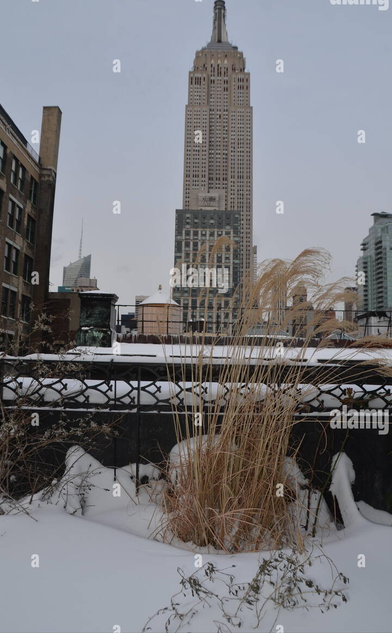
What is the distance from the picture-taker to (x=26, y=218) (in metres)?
23.1

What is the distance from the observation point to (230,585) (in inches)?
71.9

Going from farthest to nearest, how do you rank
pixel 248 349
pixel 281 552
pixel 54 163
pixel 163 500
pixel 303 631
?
pixel 54 163
pixel 248 349
pixel 163 500
pixel 281 552
pixel 303 631

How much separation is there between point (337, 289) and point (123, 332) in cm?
1020

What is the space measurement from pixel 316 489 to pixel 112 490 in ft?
4.14

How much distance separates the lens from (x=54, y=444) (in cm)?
290

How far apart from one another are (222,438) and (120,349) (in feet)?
14.1

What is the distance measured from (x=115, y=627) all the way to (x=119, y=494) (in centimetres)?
111

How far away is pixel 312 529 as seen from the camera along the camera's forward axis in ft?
7.96

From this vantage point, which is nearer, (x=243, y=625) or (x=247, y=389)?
(x=243, y=625)

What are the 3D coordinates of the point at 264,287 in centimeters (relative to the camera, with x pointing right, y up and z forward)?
(39, 16, 248)

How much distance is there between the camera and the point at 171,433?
2.91m

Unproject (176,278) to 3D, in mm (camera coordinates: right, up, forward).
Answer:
(-124, 243, 2782)

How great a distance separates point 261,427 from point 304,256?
958 millimetres

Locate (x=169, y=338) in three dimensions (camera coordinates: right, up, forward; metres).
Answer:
(-0.55, -0.47, 9.37)

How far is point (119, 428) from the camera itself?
2.92 m

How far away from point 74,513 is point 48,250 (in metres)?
23.9

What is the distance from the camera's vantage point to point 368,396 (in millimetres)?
2906

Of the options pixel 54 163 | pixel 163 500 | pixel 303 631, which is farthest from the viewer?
pixel 54 163

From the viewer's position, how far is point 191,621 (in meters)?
1.72

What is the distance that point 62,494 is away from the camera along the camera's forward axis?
2.73 m

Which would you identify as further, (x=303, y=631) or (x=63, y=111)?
(x=63, y=111)
